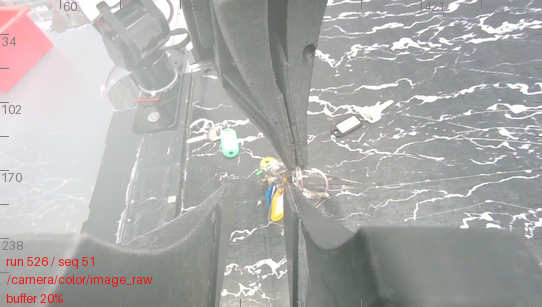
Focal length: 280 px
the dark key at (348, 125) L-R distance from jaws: Right by 115 mm
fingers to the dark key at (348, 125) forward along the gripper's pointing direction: 190 mm
